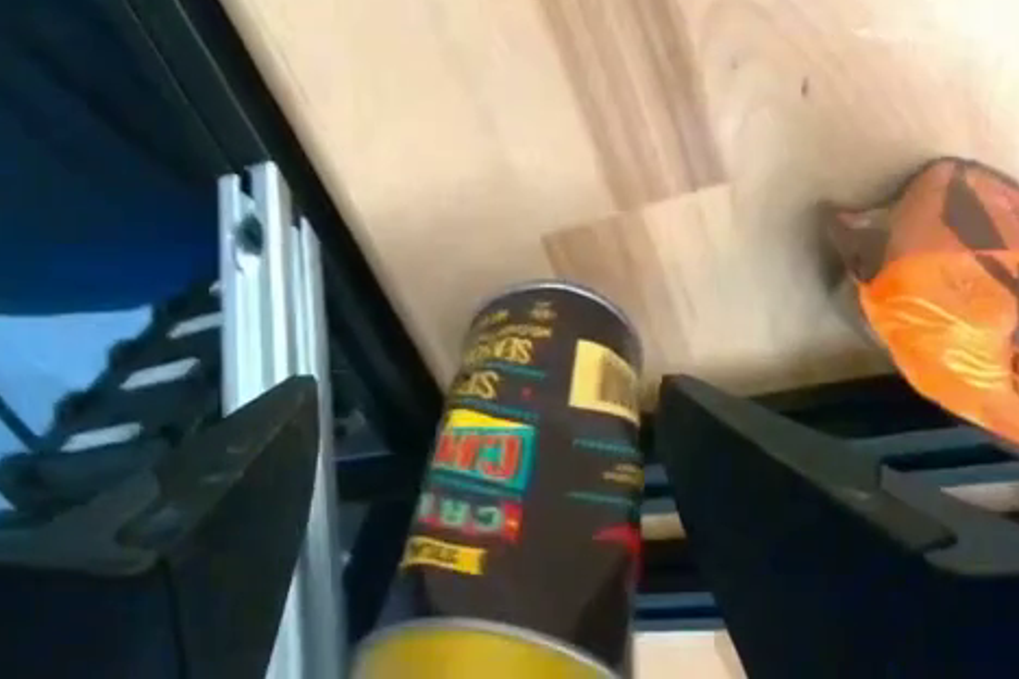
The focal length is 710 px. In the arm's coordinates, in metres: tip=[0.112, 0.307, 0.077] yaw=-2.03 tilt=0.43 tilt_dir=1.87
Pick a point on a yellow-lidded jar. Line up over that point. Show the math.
Yellow-lidded jar: pixel (528, 466)
Going straight down, the gripper lands at: (583, 180)
Gap right in the image ~ 0.003 m
Gap up in the image ~ -0.030 m
Image right, in the arm's axes = (cos(yaw), sin(yaw)) = (cos(-2.03), sin(-2.03)) = (-0.443, -0.896)
Image up, in the arm's axes = (-sin(yaw), cos(yaw)) = (0.896, -0.443)
Move = gap right * image right + gap up * image up = 0.003 * (-0.443, -0.896) + (-0.030) * (0.896, -0.443) = (-0.028, 0.011) m
Target = tip + move = (0.112, 0.307) + (-0.028, 0.011) = (0.084, 0.318) m
Distance to move = sqrt((-0.028)**2 + 0.011**2) = 0.030 m
Already lined up (within 0.02 m)? 0.030 >= 0.02, so no
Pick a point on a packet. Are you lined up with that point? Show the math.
Packet: pixel (980, 321)
Going straight down, the gripper lands at: (583, 180)
Gap right in the image ~ 0.065 m
Gap up in the image ~ 0.014 m, after correcting for the viewing angle (in raw pixels, the point is below the landing spot)
Image right, in the arm's axes = (cos(yaw), sin(yaw)) = (cos(-2.03), sin(-2.03)) = (-0.443, -0.896)
Image up, in the arm's axes = (-sin(yaw), cos(yaw)) = (0.896, -0.443)
Move = gap right * image right + gap up * image up = 0.065 * (-0.443, -0.896) + 0.014 * (0.896, -0.443) = (-0.016, -0.064) m
Target = tip + move = (0.112, 0.307) + (-0.016, -0.064) = (0.096, 0.243) m
Distance to move = sqrt((-0.016)**2 + (-0.064)**2) = 0.066 m
Lined up (within 0.02 m)? 0.066 >= 0.02, so no
